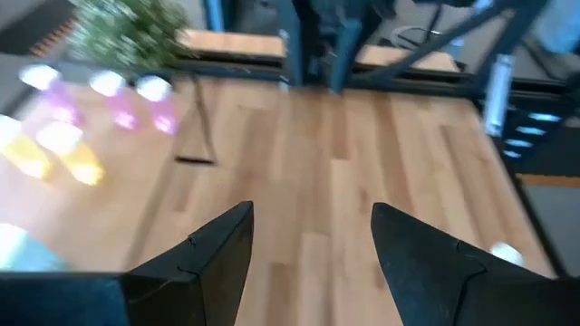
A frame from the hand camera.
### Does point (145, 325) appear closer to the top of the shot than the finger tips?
No.

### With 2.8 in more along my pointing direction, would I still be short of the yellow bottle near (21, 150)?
yes

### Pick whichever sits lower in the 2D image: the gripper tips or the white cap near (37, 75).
In the 2D image, the gripper tips appear lower than the white cap near (37, 75).

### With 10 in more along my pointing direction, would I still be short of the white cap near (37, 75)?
no

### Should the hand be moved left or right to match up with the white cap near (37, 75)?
I'd say left.

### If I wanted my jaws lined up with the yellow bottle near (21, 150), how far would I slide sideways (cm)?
Roughly 26 cm left.

